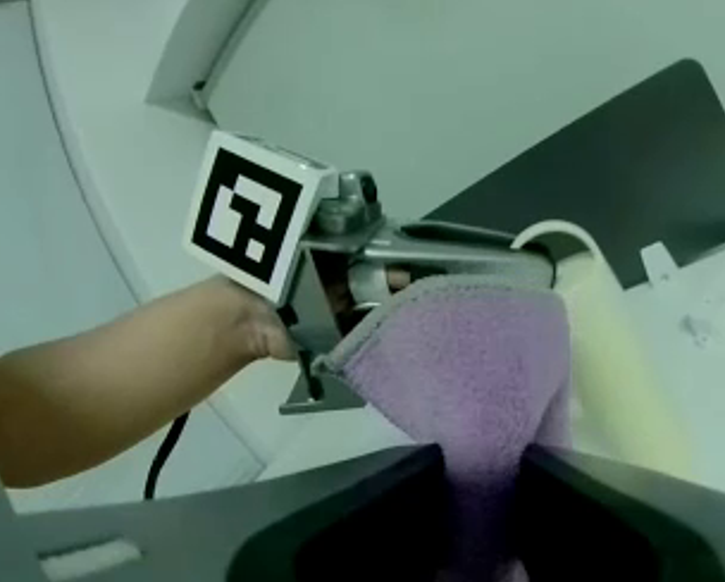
Operator: Estimate the distance that separates the surface at <287, 70> and the surface at <442, 382>. Use a full sentence.
Robot: The Euclidean distance from the surface at <287, 70> to the surface at <442, 382> measures 98.1 centimeters.
Operator: Which is nearer to us in this shot, the surface at <268, 406> or the surface at <671, 175>? Use a full sentence.
Robot: Measured from the camera, the closer of the surface at <268, 406> and the surface at <671, 175> is the surface at <671, 175>.
Operator: Give a pixel on the cloth, and its distance along the optical axis in centimeters.
Robot: <461, 389>, 7.8 centimeters
